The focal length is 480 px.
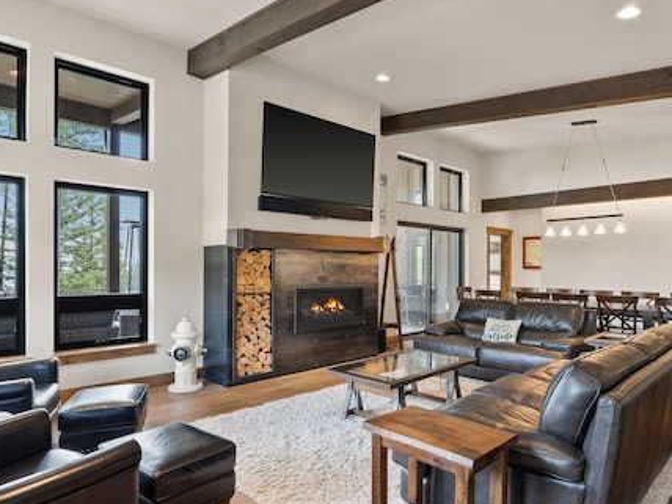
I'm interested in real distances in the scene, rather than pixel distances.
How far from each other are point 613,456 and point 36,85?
16.3ft

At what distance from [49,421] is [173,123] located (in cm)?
356

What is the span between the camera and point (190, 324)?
496cm

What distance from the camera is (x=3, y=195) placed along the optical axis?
4279 mm

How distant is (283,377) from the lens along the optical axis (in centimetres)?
532

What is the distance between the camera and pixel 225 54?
4744mm

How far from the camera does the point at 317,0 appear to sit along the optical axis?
372 cm

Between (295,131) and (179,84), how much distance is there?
4.28 ft

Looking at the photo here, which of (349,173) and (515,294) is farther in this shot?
(515,294)

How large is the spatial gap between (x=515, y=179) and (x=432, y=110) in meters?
3.13

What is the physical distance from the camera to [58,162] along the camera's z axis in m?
4.45

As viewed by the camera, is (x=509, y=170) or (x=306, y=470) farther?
(x=509, y=170)

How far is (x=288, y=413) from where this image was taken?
3.95 meters

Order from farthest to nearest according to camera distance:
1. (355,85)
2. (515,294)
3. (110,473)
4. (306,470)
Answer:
(515,294)
(355,85)
(306,470)
(110,473)

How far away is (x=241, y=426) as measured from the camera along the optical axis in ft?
12.0

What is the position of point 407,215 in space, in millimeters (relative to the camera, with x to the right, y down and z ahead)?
(1190, -587, 7777)

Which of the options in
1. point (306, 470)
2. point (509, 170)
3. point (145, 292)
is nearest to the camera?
point (306, 470)

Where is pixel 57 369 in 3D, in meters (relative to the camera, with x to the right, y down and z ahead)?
(-1.97, 0.84, 3.53)

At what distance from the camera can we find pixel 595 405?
177 cm

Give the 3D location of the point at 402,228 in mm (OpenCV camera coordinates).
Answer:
(1123, -384, 7850)

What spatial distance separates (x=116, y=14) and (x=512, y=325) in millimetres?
4921

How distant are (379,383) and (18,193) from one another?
348 cm

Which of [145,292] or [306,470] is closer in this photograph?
[306,470]
